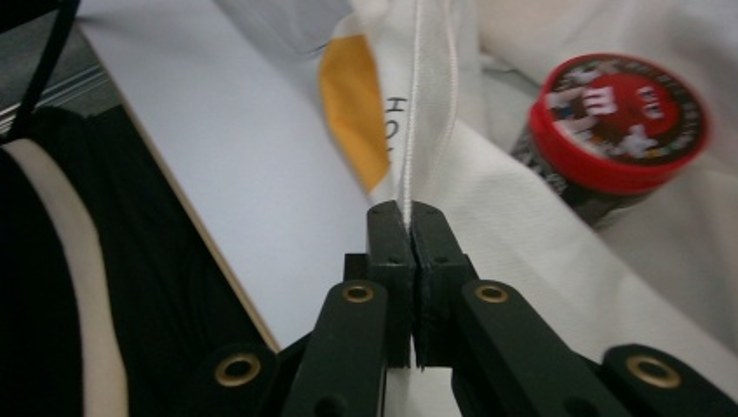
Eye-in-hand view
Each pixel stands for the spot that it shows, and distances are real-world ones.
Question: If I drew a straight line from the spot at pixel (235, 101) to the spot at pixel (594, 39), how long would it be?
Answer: Somewhere around 230 mm.

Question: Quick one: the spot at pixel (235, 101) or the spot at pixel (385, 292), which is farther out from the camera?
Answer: The spot at pixel (235, 101) is farther.

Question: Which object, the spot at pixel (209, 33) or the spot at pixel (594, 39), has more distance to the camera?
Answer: Farther: the spot at pixel (209, 33)

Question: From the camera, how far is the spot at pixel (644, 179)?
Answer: It's about 142 mm away.

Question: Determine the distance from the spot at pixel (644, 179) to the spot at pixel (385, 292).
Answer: ~127 mm

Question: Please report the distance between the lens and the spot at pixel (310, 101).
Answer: Depth: 260 mm.

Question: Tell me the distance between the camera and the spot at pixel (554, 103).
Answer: It's roughly 155 mm from the lens.

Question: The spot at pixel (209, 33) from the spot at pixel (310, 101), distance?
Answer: Looks like 114 mm.

